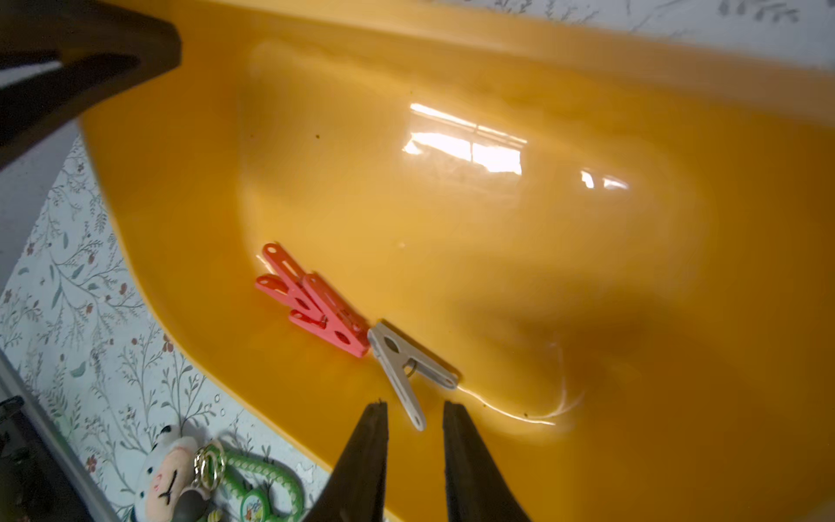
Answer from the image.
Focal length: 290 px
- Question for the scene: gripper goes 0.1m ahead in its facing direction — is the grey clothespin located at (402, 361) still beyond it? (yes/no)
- no
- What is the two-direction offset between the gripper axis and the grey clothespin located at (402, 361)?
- Go 0.008m to the left and 0.033m down.
